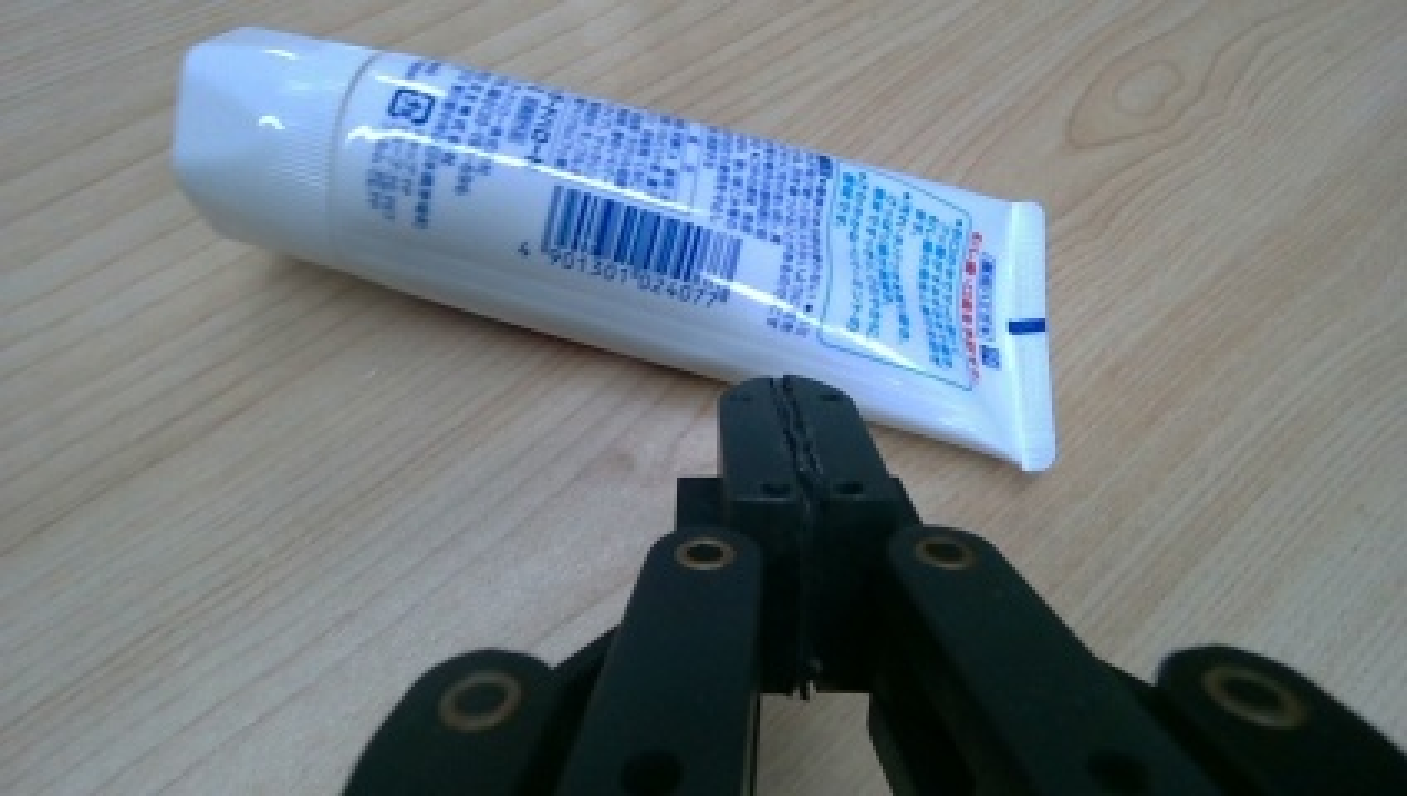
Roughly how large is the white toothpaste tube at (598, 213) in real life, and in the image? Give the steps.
Actual span ≈ 15.4 cm
Opposite edges: (179, 94), (1047, 342)
Apparent span = √((1047 - 179)² + (342 - 94)²) = 903 px
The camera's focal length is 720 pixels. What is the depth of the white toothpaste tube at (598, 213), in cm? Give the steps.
Distance = focal length × actual span / apparent span = 720 × 15.4 / 903 = 12.3 cm
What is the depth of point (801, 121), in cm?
16.8
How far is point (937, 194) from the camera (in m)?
0.144
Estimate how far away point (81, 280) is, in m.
0.137
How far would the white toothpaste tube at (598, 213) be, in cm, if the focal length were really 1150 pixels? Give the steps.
Distance = focal length × actual span / apparent span = 1150 × 15.4 / 903 = 19.6 cm
